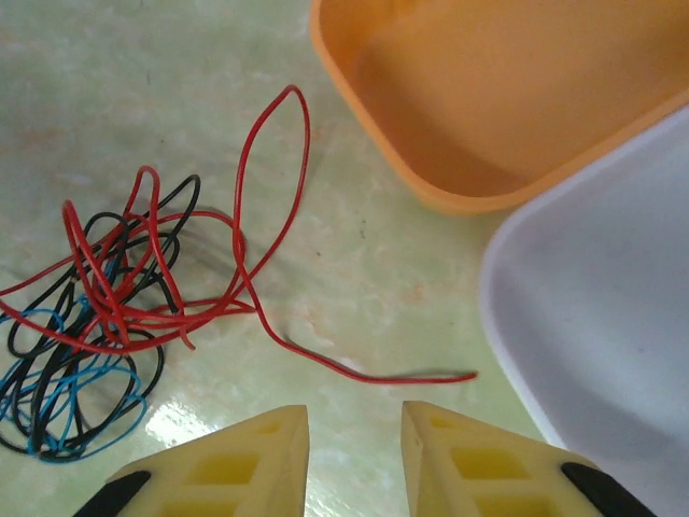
Prompt: How far back from the lens is the point at (28, 100)? (Unit: cm) Digits only.
Response: 30.8

Prompt: Let me know the depth of the white tray at (603, 323). (Unit: cm) Digits only.
Response: 23.6

Prompt: Looking at this photo, what's the depth of the orange tray at (517, 97)? (Unit: cm) Digits only.
Response: 26.0

Prompt: How far into the scene is the point at (511, 68), counting from the camera? (Unit: cm) Digits only.
Response: 26.3

